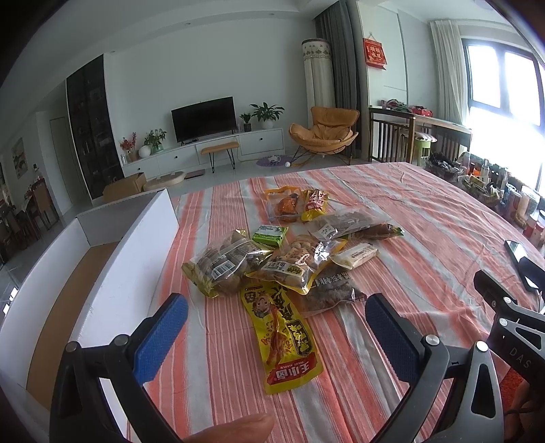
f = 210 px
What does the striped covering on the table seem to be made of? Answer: Fabric
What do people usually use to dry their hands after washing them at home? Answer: A towel
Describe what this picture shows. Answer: Black gripper fingers reach over a table with a pile of snack packets on a striped cloth, next to an open white box, with a bright living room behind.
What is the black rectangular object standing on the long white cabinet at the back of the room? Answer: A television
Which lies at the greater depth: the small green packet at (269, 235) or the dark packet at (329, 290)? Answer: The small green packet is the farther one.
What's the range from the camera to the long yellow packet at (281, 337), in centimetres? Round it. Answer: 21 centimeters.
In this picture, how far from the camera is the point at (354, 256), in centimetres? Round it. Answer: That's 28 centimeters.
